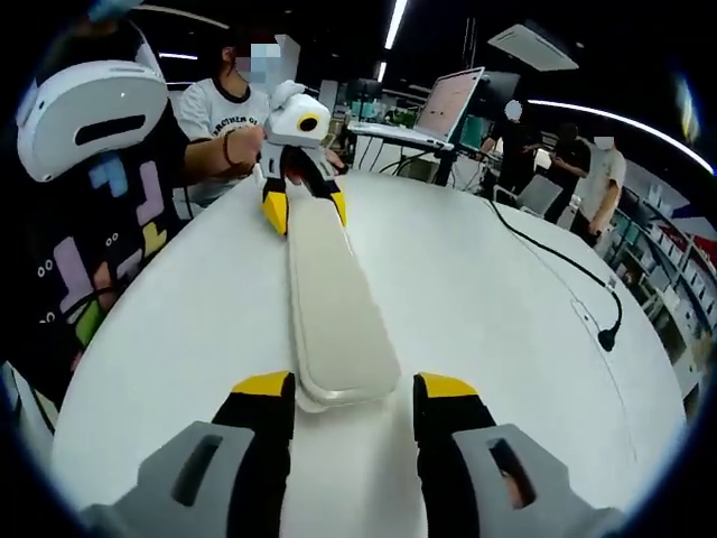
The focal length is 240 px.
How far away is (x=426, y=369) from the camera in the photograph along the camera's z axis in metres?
0.154

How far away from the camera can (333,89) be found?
4393 millimetres

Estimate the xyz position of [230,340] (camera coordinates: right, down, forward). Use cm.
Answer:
(-8.9, 5.1, 14.7)

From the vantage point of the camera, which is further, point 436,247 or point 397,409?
point 436,247

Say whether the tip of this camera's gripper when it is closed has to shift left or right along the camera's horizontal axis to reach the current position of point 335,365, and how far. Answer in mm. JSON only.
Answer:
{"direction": "left", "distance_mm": 22}

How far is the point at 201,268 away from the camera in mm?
199

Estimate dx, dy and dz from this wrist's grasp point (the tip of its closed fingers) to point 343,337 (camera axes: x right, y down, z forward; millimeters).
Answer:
(-18, -14, 9)

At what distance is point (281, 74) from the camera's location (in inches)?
133.75

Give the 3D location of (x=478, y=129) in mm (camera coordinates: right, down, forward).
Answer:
(907, -1019, 1333)

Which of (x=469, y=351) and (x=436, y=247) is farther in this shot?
(x=436, y=247)

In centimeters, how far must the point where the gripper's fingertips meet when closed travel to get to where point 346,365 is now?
1.7

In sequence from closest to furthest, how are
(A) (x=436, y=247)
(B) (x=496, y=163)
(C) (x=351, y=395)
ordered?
(C) (x=351, y=395) < (A) (x=436, y=247) < (B) (x=496, y=163)

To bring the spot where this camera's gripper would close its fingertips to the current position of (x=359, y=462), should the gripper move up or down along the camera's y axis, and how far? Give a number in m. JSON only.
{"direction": "down", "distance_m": 0.050}

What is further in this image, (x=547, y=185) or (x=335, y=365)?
(x=547, y=185)

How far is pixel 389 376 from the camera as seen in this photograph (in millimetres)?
120

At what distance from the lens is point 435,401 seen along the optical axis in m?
0.079

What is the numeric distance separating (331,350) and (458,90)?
69.7cm

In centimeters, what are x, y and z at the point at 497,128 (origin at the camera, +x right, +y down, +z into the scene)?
(136.7, -134.2, 165.5)

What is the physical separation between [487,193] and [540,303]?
2.231 m

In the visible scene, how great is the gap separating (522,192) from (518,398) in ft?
8.174

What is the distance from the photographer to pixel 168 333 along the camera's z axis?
13.5 centimetres

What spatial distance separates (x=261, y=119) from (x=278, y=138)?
614 millimetres

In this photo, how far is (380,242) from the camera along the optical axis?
0.287 metres

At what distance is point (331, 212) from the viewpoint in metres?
0.259

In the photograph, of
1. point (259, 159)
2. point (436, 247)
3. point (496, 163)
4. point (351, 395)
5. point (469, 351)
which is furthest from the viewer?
point (496, 163)

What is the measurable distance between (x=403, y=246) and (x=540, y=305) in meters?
0.203
